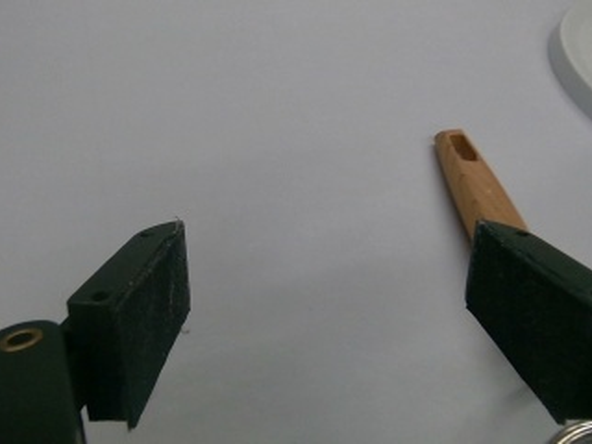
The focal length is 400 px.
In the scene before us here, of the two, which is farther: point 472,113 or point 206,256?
point 472,113

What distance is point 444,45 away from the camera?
276 millimetres

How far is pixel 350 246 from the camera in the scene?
0.573 feet

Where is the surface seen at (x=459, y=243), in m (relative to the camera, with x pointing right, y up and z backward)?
(0.072, -0.009, -0.179)

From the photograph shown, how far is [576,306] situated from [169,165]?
171mm

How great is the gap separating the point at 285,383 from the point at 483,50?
258mm

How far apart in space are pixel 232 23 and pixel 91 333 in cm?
25.8

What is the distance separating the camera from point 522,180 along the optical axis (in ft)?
0.68

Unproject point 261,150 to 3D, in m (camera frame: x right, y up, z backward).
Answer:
(-0.017, 0.036, -0.204)

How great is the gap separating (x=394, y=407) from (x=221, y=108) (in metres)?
0.17

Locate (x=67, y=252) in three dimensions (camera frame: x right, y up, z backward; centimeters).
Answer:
(-9.4, -1.3, -16.3)

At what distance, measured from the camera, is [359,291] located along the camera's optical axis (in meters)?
0.16

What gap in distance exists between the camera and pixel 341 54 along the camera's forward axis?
0.849 feet

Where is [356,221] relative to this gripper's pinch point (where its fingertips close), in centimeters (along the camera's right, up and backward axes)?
(2.0, 0.8, -6.9)

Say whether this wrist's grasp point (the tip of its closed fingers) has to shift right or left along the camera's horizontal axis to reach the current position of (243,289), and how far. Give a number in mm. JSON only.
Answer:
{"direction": "left", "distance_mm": 28}

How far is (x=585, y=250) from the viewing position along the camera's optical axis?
7.20 inches

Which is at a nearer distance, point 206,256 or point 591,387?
point 591,387

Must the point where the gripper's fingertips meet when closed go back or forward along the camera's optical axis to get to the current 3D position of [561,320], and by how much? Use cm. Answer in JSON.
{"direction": "back", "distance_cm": 4.1}

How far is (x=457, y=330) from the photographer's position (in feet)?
0.51

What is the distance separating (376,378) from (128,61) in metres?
0.22

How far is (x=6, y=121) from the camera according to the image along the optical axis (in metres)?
0.20

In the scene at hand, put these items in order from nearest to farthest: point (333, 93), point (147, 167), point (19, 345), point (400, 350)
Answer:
point (19, 345) → point (400, 350) → point (147, 167) → point (333, 93)

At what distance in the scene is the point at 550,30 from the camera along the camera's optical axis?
0.963 feet

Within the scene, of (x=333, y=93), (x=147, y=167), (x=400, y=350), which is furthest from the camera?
(x=333, y=93)

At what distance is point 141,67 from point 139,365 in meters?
0.21

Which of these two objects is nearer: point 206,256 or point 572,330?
point 572,330

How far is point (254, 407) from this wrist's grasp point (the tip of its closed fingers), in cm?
6.2
